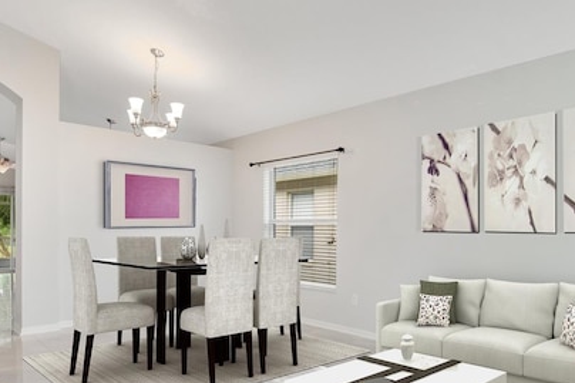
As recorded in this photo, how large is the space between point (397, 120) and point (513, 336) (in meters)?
2.53

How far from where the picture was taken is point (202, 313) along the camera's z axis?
3.62m

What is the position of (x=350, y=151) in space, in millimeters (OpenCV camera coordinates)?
(746, -454, 5455)

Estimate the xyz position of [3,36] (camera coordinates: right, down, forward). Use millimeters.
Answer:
(-3065, -1659, 5470)

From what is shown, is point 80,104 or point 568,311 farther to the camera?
point 80,104

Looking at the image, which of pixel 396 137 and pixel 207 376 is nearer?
pixel 207 376

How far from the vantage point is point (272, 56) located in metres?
4.91

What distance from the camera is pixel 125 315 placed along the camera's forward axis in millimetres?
3838

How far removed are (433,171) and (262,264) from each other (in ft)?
6.45

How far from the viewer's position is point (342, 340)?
486cm

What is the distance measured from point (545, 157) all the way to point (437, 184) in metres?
1.03

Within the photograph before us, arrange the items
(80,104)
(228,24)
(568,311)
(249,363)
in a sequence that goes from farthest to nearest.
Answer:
(80,104) → (228,24) → (249,363) → (568,311)

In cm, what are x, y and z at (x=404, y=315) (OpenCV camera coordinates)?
(104, 109, 397)

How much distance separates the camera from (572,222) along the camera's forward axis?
3.58m

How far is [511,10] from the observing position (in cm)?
341

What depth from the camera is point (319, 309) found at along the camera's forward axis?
18.8 ft

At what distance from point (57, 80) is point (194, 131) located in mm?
2235

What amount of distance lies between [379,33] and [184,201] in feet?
13.1

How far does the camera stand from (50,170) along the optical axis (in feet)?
18.6

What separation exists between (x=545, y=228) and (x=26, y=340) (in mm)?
5203

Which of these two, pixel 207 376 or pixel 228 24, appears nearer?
pixel 207 376

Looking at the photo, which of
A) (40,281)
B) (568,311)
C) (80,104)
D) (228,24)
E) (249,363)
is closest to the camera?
(568,311)

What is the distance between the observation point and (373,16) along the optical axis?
3.86m
